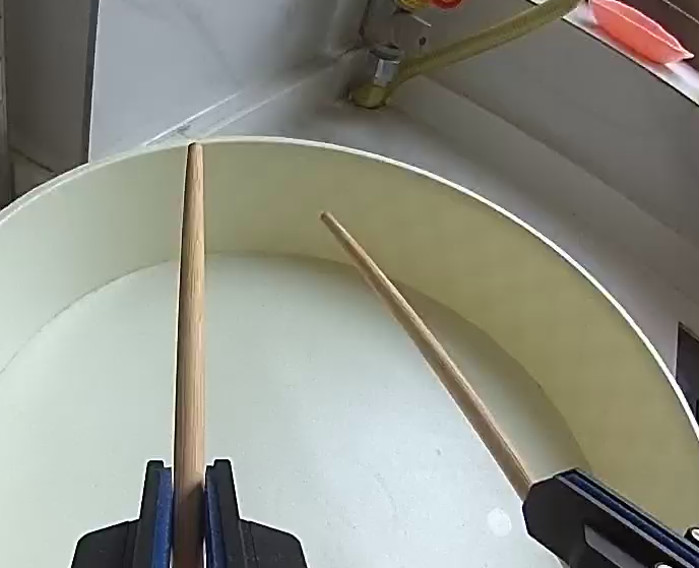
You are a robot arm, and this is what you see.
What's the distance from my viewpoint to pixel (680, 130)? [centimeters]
Approx. 43.4 centimeters.
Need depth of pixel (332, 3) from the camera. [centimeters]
Approx. 42.8 centimeters.
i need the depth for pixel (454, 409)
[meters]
Approx. 0.266 meters.
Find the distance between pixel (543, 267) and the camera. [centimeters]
Approx. 28.2 centimeters.
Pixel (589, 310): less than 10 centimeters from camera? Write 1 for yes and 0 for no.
0
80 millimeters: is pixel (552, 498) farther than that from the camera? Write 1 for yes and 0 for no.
1
